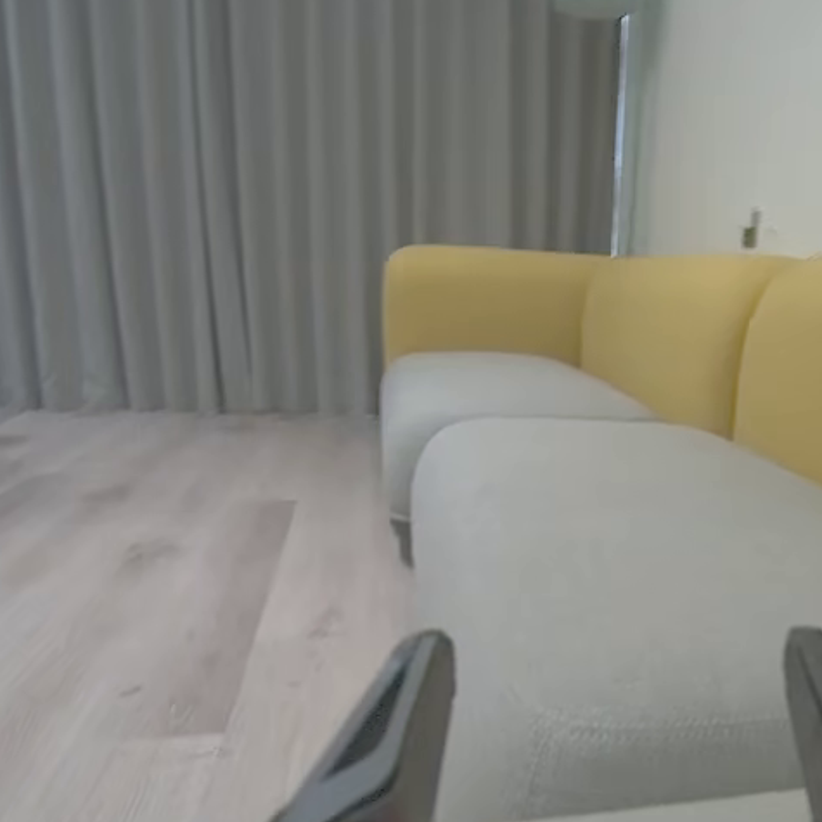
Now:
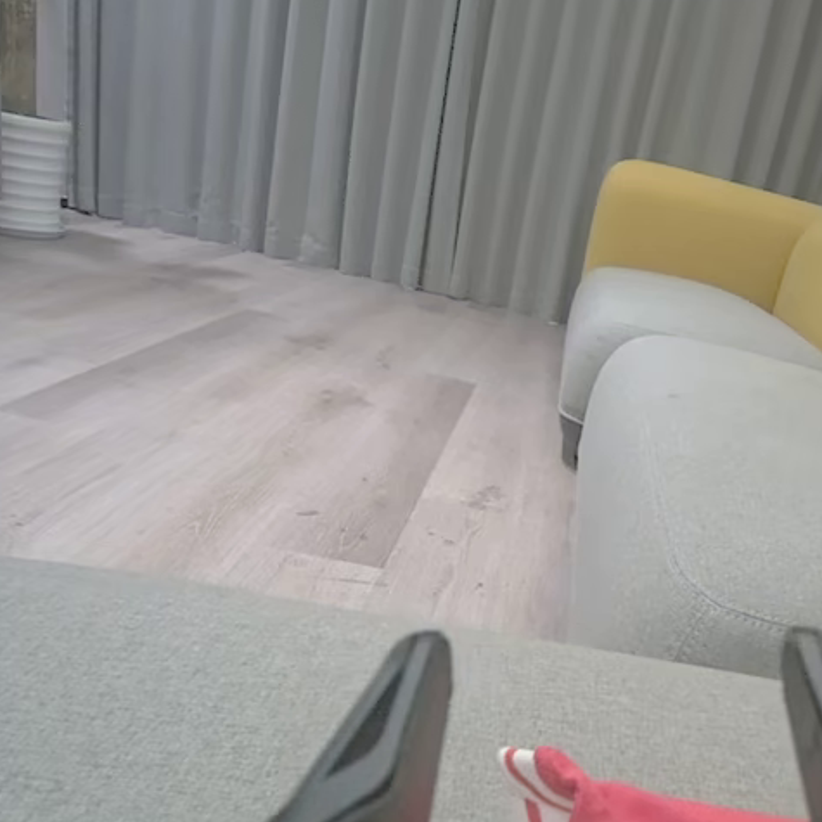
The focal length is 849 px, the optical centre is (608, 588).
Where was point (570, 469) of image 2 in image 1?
[408, 572]
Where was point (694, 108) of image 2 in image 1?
[459, 184]
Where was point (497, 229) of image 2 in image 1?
[289, 336]
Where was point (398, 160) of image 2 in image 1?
[170, 287]
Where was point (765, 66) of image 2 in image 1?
[518, 133]
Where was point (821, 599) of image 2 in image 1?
[665, 690]
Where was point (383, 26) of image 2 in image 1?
[123, 159]
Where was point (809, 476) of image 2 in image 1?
[632, 551]
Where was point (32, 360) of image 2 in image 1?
out of view
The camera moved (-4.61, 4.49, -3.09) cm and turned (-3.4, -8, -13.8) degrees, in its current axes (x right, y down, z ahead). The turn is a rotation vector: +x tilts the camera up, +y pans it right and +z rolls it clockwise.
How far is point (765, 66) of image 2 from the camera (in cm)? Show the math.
Match in image 1: (518, 133)
Lens distortion: small
Corrected for the turn = (518, 133) rotated by (3.4, 8, 13.8) degrees = (756, 70)
Disparity in x = 756 - 765 = -9 px, too small to triangulate
Depth ≈ 316.1 cm
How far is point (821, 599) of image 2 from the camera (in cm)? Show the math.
Match in image 1: (665, 690)
Lens distortion: small
Corrected for the turn = (665, 690) rotated by (3.4, 8, 13.8) degrees = (764, 666)
Disparity in y = 666 - 599 = 67 px
Pixels from centre = 666 - 588 = 78 px
Depth = (focal length * move down - pixels from centre * move ahead) / disparity = (849 * 4.49 - 78 * (-3.09)) / 67 = (3812.01 - (-241.02)) / 67 = 4053.03 / 67 = 60.5 cm
